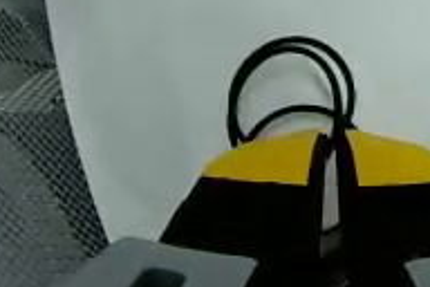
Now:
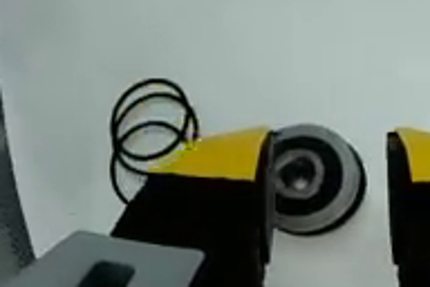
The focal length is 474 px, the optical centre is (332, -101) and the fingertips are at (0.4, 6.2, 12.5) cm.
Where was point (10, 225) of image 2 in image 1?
[69, 199]
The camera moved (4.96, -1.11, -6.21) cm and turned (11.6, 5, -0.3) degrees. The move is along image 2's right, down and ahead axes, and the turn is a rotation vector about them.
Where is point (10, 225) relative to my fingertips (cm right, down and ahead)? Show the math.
Same point in image 1: (69, 199)
Lens distortion: too large to triangulate
Estimated depth: about 15.4 cm
Right of the camera: about -16.2 cm
Down from the camera: about 16.4 cm
From the fingertips = (right, down, depth) - fingertips = (-16.2, 16.4, 15.4) - (0.4, 6.2, 12.5) = (-16.6, 10.2, 2.9) cm
Would closing now pinch that exact spot? no
